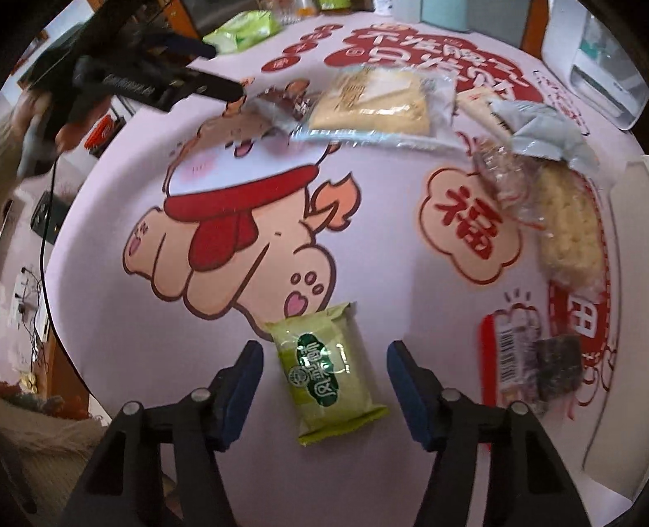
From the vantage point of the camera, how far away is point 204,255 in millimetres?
171

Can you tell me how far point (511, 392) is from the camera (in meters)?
0.107

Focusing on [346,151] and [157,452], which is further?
[346,151]

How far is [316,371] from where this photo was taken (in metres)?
0.116

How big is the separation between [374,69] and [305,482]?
1.108ft

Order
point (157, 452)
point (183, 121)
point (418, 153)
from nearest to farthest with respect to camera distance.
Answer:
point (157, 452), point (418, 153), point (183, 121)

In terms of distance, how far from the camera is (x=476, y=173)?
0.165 m

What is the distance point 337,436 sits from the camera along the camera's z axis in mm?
116

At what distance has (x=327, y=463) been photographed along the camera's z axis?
0.111 metres

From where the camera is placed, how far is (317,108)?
17.9cm

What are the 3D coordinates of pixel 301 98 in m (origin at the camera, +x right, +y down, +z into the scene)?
(-0.024, -0.174, 0.223)

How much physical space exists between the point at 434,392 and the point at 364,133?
172 millimetres

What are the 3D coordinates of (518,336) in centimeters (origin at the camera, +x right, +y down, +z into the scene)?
(12.2, 4.4, 11.9)

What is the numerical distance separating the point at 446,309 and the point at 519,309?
0.055 metres

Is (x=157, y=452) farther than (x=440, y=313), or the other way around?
(x=440, y=313)

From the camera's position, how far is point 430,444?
58mm

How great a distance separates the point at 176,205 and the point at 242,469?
21.6cm

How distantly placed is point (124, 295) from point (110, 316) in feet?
0.094

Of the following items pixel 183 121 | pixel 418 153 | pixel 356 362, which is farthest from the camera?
pixel 183 121

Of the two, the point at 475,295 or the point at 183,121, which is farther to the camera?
the point at 183,121

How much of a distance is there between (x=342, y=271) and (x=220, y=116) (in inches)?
9.40

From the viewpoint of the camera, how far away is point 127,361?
149mm

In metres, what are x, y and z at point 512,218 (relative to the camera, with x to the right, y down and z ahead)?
(0.140, -0.036, 0.147)
